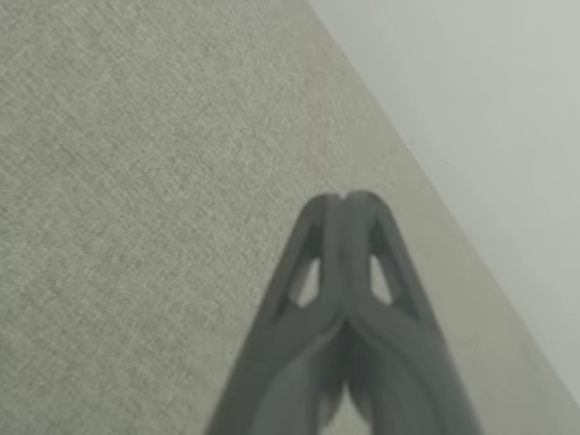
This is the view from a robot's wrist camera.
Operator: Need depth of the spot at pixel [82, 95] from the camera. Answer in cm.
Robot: Around 22.8 centimeters.
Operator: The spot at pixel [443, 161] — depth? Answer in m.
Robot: Approximately 0.709 meters.
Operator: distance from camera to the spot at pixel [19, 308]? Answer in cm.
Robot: That's 19.0 centimeters.
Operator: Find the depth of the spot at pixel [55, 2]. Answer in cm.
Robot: The camera is 23.2 centimeters from the spot at pixel [55, 2].
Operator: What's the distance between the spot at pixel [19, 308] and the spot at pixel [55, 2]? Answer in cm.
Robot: Looks like 10.4 centimeters.
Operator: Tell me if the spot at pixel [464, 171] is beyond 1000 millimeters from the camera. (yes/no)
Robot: no
